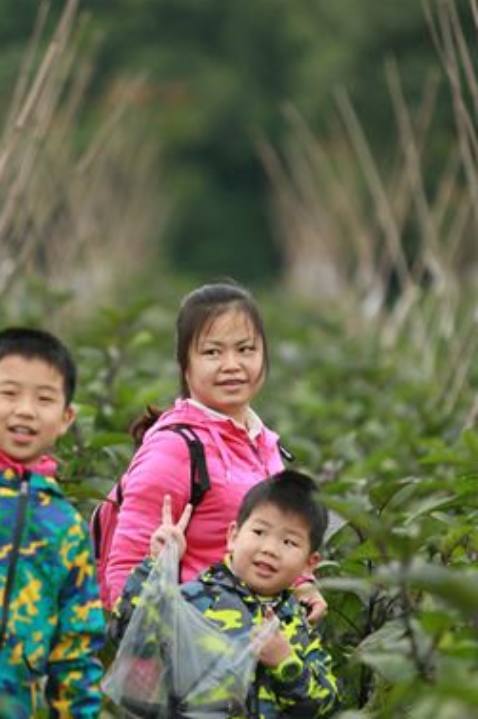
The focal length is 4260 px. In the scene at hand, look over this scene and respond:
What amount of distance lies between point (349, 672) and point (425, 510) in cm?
53

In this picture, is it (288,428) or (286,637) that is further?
(288,428)

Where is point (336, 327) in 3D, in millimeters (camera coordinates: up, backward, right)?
(290, -38141, 870)

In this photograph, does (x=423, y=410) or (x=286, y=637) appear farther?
(x=423, y=410)

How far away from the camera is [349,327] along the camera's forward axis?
36.1 m

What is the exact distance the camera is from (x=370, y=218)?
5623cm

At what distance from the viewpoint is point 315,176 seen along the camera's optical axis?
63.2m

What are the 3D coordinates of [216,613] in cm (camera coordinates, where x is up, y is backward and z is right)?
(-43, -716, -4)

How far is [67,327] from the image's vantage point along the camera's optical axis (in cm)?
2410

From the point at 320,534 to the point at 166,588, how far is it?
13.5 inches

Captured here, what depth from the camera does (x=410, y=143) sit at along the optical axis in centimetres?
2421

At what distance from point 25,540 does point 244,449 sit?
1.65 metres

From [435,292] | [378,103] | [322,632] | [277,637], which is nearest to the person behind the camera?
[277,637]

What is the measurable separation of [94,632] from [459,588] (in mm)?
1582

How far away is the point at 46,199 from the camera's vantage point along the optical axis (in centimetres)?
2853

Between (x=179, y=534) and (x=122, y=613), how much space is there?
181 mm

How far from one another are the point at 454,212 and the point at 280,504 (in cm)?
4636

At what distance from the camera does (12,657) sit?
20.5 ft

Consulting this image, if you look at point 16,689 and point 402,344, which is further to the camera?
point 402,344

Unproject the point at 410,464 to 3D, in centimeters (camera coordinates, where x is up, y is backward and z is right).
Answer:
(-34, -1399, 56)

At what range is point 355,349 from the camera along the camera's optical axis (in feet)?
92.8

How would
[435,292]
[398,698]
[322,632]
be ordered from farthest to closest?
[435,292] > [322,632] > [398,698]

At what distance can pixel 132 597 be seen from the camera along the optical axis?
716cm
